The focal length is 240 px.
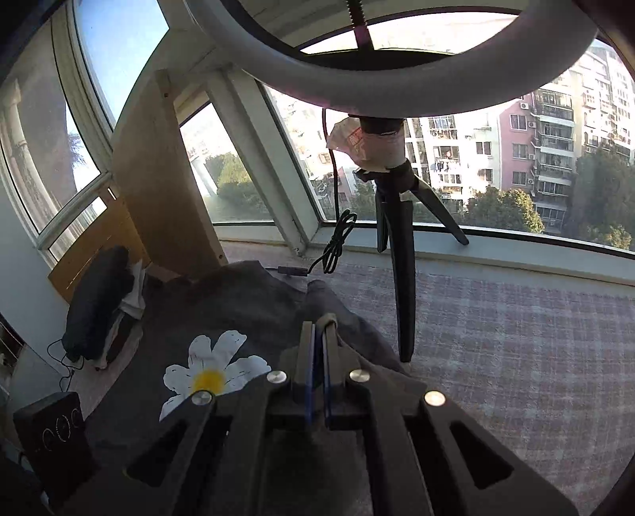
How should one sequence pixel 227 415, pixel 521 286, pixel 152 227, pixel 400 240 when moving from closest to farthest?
pixel 227 415, pixel 400 240, pixel 521 286, pixel 152 227

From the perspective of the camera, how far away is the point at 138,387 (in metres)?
0.30

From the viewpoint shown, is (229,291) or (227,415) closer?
(227,415)

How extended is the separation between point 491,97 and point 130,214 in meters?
0.89

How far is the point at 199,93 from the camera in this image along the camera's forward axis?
0.28 m

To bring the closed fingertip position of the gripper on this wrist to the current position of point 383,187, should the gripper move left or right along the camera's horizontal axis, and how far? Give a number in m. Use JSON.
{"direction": "right", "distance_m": 0.046}

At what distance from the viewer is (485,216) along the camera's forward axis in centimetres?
28.8

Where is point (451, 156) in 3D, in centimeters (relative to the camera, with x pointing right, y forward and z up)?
(17.3, 26.4, 14.2)

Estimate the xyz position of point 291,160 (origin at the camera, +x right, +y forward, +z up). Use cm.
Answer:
(-4.5, 36.1, 16.6)

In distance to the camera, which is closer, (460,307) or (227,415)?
(227,415)

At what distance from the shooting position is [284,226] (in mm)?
397

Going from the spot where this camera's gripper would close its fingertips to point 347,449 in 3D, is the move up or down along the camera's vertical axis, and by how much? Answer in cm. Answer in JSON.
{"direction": "down", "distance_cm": 13.3}

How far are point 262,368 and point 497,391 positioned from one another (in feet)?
0.86

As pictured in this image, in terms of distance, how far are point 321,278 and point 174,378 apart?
283mm

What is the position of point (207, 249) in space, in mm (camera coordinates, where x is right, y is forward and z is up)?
(-188, 382, 27)

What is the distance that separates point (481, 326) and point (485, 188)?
0.18 meters

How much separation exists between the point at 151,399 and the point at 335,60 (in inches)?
18.72

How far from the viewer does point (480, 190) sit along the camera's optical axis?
0.27 m

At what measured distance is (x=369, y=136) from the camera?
0.14 metres

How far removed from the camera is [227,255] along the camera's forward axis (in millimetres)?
523

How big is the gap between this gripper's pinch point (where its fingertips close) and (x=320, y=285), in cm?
18.5

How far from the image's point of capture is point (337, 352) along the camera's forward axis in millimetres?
91

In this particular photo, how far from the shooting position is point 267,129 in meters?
0.31

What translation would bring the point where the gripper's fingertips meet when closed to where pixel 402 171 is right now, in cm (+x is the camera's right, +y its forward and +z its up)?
(5.8, 3.0, 10.3)

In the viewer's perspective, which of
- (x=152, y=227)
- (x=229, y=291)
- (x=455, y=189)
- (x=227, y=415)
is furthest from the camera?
(x=152, y=227)

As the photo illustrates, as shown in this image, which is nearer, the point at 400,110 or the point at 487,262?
the point at 400,110

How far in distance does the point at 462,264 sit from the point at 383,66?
265 millimetres
